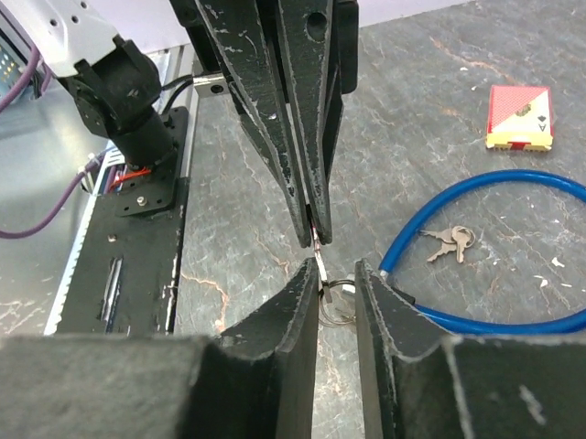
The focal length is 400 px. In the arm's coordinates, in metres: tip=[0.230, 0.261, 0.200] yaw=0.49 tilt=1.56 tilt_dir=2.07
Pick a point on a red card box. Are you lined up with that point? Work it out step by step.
Red card box: at (520, 117)
Going straight down, the gripper lands at: (372, 400)
Error right in the image ≈ 0.177 m
Error up in the image ≈ 0.282 m
Image right, in the arm's axes = (cos(yaw), sin(yaw)) = (cos(0.49), sin(0.49)) = (0.882, 0.471)
Image up, in the arm's axes = (-sin(yaw), cos(yaw)) = (-0.471, 0.882)
Move = error right × image right + error up × image up = 0.177 × (0.882, 0.471) + 0.282 × (-0.471, 0.882) = (0.023, 0.332) m
Goal = tip + move = (0.230, 0.261) + (0.023, 0.332) = (0.253, 0.593) m
Length of the move = √(0.023² + 0.332²) = 0.333 m
Lined up (within 0.02 m)? 0.333 ≥ 0.02, so no
